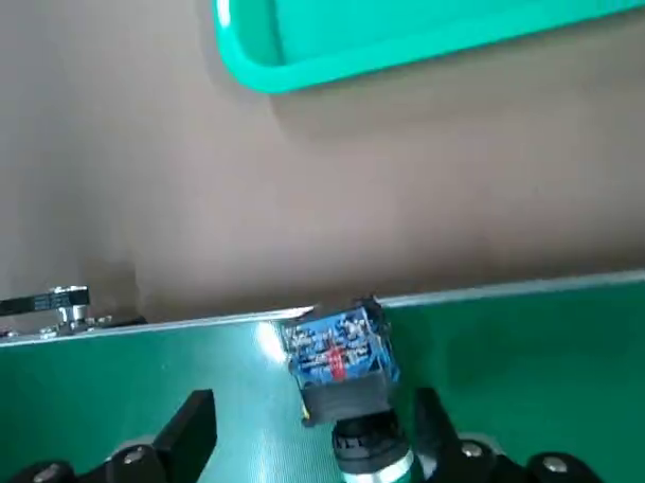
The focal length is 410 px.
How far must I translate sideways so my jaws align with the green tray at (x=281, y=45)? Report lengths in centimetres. left by 2.9 cm
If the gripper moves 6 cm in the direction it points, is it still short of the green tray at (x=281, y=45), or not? yes
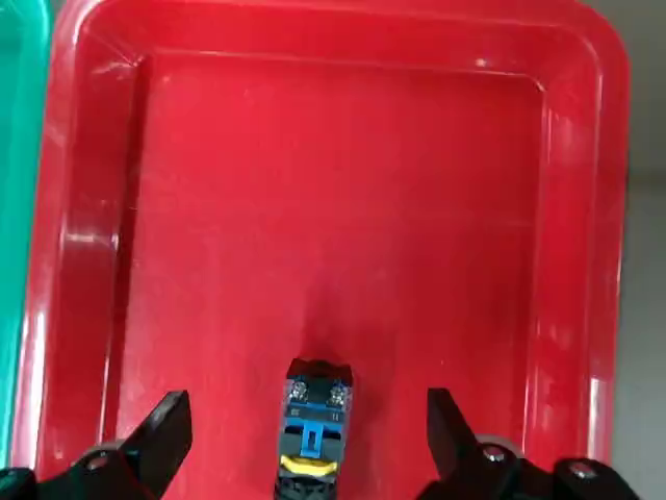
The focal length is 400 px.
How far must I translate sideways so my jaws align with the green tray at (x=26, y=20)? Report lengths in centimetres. left by 13.4 cm
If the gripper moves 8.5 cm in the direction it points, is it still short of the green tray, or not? no
